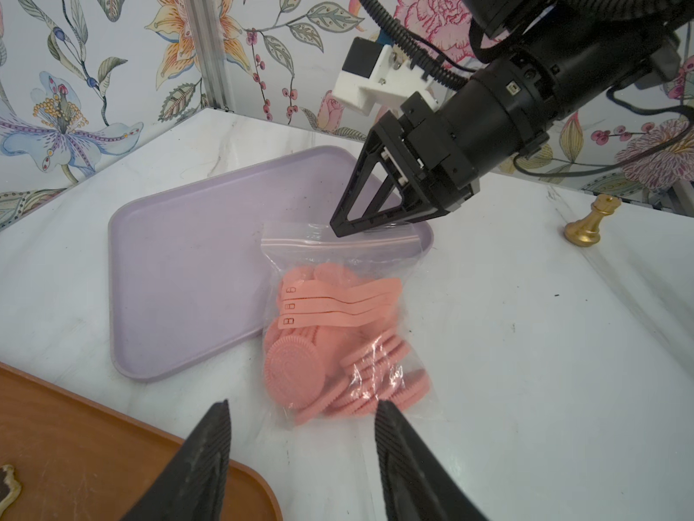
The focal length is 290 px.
[request] If this image were displayed mirrored, would the gold pawn show up on the right or left half?
[reply] left
[request] From the camera's view, which way, left or right, would the gripper need to slide to meet the gold pawn?
[reply] right
